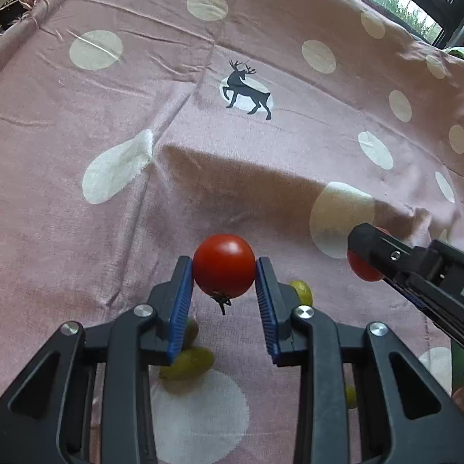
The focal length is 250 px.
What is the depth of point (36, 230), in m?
0.14
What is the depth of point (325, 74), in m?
0.34
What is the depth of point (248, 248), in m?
0.12
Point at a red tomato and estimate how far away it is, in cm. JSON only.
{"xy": [224, 269], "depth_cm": 10.9}
